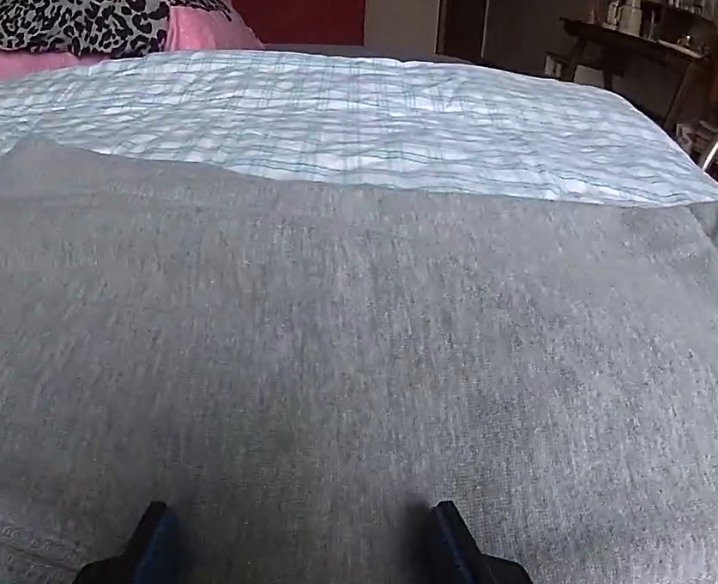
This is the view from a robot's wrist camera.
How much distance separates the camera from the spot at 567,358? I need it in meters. I'd estimate 0.165 meters.
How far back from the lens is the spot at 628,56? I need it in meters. Somewhere near 2.911 meters.
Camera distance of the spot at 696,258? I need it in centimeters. 22.2 centimeters, roughly.
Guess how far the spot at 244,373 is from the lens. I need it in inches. Approximately 5.8 inches.
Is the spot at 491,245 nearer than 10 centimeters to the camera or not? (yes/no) no
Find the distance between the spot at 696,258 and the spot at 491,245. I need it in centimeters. I'd say 10.9 centimeters.
